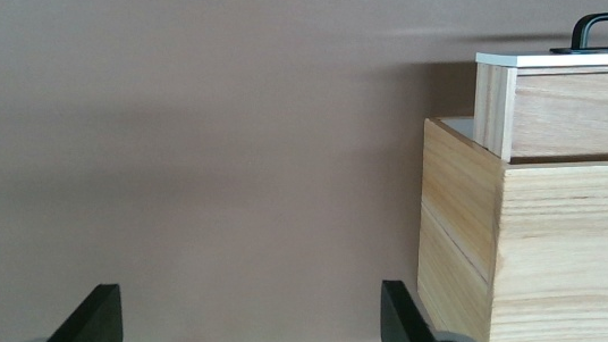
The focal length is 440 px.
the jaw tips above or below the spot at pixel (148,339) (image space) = above
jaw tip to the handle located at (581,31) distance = 38cm
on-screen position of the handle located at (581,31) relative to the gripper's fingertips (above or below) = above
